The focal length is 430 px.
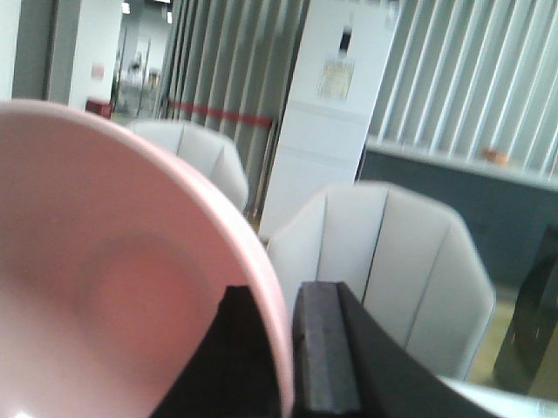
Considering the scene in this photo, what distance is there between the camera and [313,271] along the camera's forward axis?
38.69 inches

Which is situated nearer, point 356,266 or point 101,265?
point 101,265

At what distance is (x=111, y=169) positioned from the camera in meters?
0.127

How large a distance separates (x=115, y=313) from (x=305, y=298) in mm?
83

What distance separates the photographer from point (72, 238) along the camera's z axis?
5.80 inches

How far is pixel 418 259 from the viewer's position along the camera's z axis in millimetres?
965

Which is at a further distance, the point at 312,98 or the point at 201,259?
the point at 312,98

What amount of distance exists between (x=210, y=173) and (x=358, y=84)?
174.4 cm

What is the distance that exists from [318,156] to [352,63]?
64.6 cm

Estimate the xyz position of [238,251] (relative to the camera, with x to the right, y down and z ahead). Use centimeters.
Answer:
(-0.8, 1.1, 9.1)

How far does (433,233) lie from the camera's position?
3.173 ft

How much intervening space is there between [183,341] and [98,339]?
3.2cm

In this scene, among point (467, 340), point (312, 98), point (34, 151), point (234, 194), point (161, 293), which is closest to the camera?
point (34, 151)

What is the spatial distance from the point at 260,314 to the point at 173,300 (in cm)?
6.2

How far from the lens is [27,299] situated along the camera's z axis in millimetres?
149

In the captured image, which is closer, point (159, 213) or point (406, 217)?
point (159, 213)

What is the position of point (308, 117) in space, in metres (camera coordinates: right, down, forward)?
(0.215, -0.555, 2.937)

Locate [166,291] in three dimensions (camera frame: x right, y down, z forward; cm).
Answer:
(-3.7, 3.1, 14.7)

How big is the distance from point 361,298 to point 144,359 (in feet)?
2.978

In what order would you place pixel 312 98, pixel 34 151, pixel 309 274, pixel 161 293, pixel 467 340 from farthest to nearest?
pixel 312 98 > pixel 309 274 > pixel 467 340 > pixel 161 293 > pixel 34 151

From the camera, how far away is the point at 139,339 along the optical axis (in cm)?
15.2

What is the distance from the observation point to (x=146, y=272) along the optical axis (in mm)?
147

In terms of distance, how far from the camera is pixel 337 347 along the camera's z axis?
0.087m
